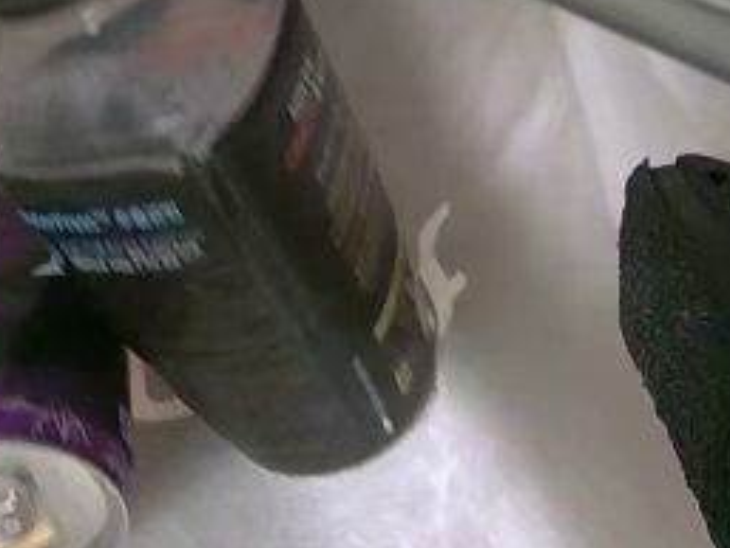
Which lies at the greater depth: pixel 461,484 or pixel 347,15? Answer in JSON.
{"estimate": "pixel 347,15"}
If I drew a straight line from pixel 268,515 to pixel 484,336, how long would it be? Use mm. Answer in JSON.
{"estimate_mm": 76}
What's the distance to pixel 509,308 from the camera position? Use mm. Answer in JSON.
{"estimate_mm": 321}
